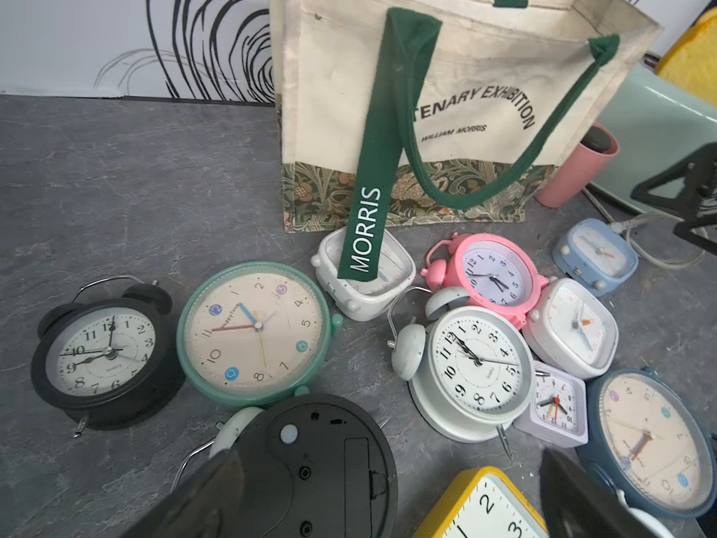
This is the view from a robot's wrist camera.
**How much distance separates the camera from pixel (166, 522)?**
2.7 inches from the camera.

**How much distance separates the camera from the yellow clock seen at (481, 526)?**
9.2 inches from the camera.

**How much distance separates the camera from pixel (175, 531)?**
2.8 inches from the camera.

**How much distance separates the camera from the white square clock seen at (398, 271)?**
13.6 inches from the camera.

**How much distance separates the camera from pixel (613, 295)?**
16.3 inches from the camera.

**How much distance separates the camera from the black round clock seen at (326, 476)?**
8.7 inches from the camera.

